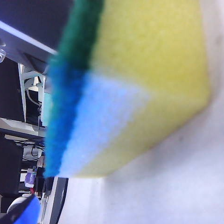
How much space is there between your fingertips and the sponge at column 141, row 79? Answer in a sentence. From the end effector fingertips to the sponge at column 141, row 79 it is 3 in.
